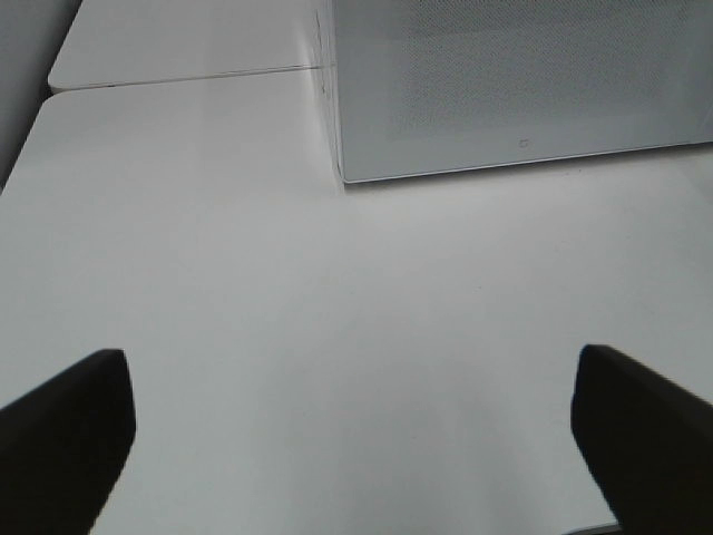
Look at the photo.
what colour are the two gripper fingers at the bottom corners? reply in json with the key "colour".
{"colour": "black"}

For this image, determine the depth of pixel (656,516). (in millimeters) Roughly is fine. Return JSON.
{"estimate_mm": 94}

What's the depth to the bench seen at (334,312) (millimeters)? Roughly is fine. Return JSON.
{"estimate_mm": 423}

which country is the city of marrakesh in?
marrakesh is in morocco.

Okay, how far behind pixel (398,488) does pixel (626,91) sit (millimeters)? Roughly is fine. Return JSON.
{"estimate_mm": 108}

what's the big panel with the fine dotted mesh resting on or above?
it's at the back of the smooth, pale work surface.

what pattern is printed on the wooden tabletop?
it's not patterned, just a plain, smooth pale surface.

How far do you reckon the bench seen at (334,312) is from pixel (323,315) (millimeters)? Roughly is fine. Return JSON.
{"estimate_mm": 9}

